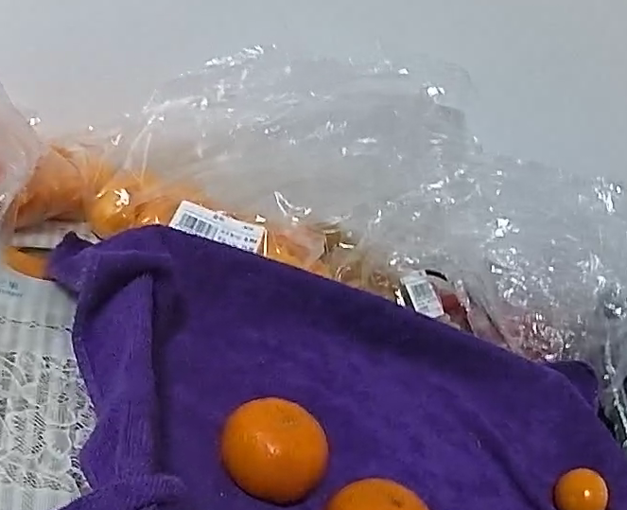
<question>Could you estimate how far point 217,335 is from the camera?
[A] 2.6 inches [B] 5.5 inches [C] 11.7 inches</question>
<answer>[C] 11.7 inches</answer>
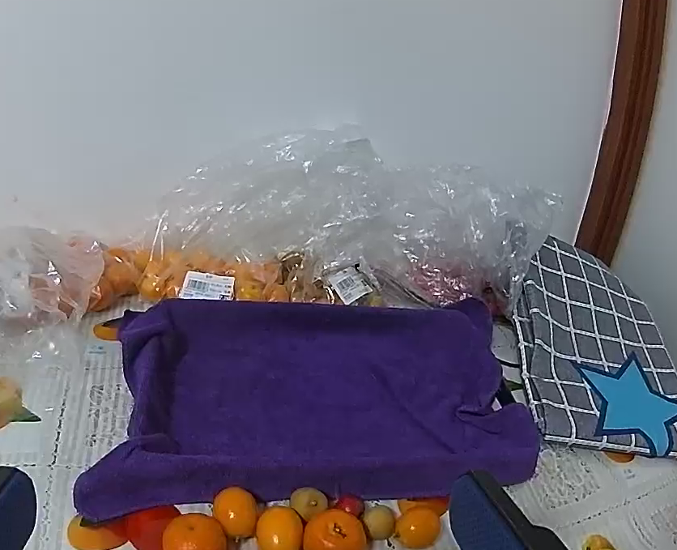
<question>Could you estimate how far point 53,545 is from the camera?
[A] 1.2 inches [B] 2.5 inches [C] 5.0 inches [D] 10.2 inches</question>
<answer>[D] 10.2 inches</answer>
